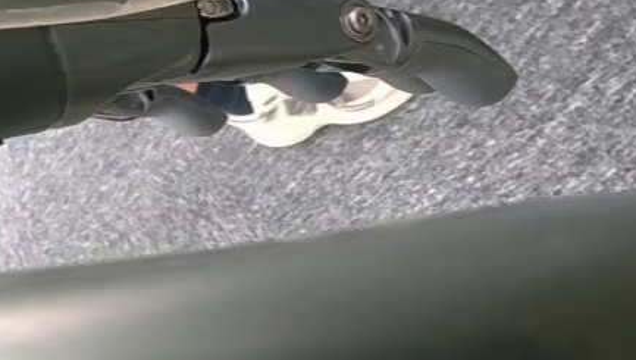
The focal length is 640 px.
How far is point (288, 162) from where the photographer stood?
2.312 ft

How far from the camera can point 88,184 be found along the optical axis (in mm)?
892

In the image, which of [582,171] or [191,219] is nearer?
[582,171]

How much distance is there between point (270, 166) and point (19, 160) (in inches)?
19.94

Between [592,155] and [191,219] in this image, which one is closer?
[592,155]

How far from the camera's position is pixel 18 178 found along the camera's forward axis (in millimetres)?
1001

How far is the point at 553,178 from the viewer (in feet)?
1.839

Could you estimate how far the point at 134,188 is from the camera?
0.842 metres

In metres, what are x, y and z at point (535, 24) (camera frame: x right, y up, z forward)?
(0.184, 0.131, 0.553)

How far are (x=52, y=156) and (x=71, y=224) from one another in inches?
4.26

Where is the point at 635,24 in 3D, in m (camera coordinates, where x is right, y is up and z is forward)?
(0.250, 0.122, 0.515)

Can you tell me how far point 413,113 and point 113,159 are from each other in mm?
441

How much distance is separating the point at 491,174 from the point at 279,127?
0.747 ft

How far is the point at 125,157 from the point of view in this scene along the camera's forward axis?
0.848 meters

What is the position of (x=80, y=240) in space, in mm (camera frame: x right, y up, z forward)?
(-346, -88, 912)

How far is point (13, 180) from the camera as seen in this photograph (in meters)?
1.008

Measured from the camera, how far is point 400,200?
2.096 ft

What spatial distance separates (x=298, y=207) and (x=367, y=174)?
95mm

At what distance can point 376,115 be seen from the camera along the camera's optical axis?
24.91 inches

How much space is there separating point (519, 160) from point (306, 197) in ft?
0.759
